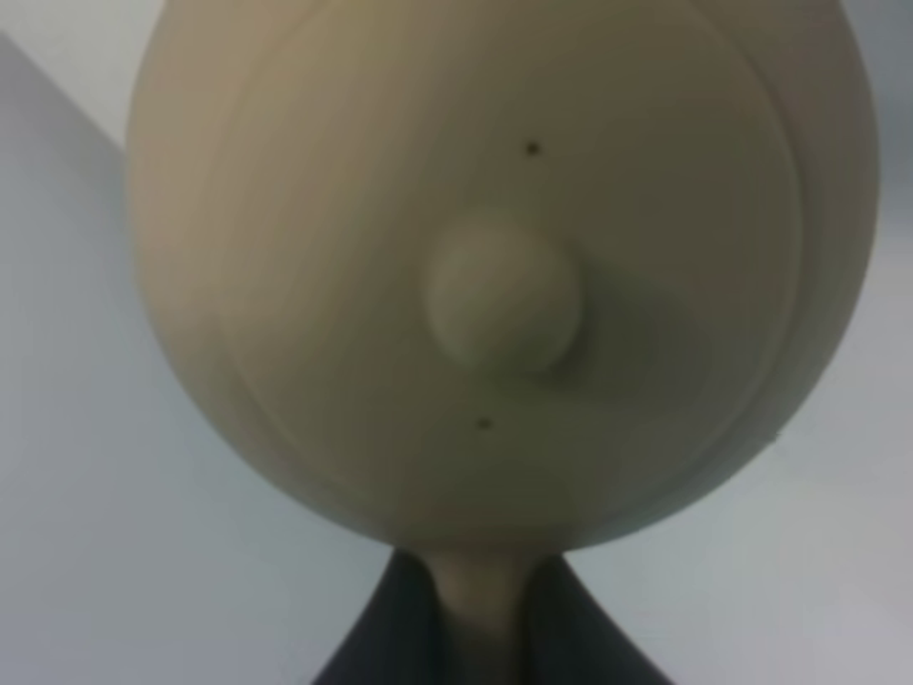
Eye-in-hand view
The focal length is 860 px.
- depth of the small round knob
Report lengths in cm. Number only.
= 8.4
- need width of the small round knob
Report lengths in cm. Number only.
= 1.5
